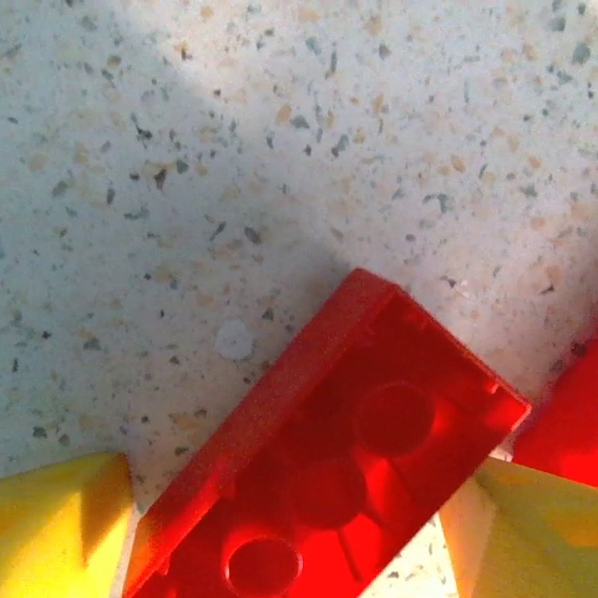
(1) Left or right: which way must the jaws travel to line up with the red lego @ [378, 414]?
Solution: right
